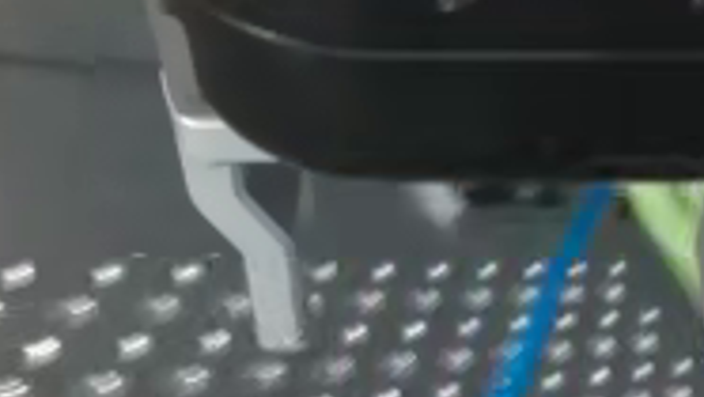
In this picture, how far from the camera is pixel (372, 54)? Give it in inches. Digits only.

3.5

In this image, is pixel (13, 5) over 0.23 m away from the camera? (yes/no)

yes

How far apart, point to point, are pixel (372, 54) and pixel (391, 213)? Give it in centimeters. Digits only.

24.0

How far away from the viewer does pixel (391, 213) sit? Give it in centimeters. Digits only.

32.7

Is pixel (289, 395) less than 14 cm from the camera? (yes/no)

no

